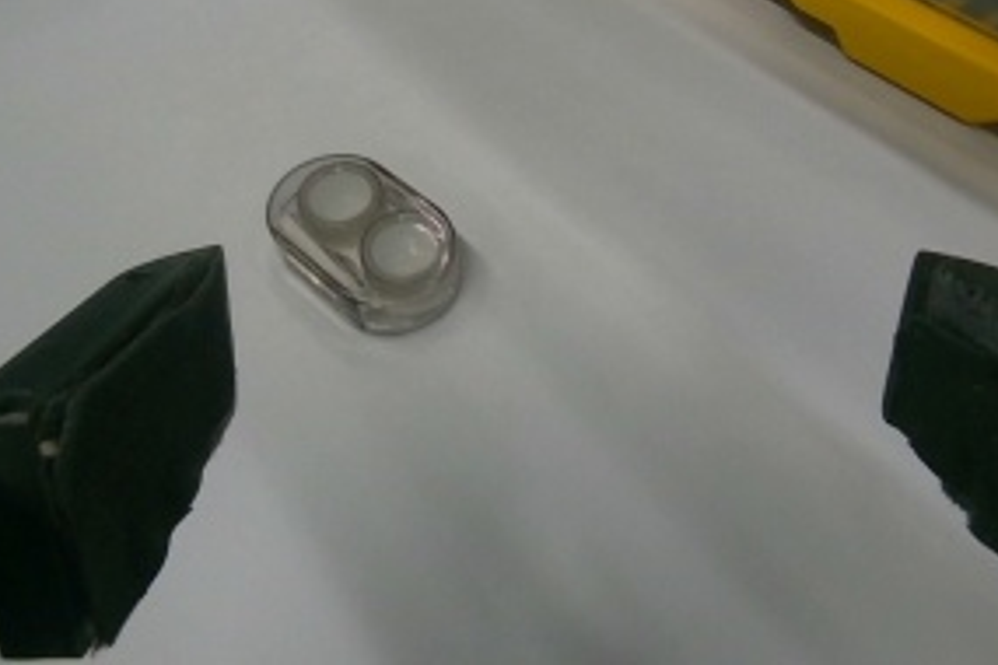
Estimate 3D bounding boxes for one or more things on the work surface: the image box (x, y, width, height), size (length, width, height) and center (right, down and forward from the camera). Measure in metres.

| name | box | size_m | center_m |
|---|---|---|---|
| clear grey plastic case | [266, 154, 196, 178] | [0.061, 0.040, 0.019] | [-0.040, -0.025, 0.226] |

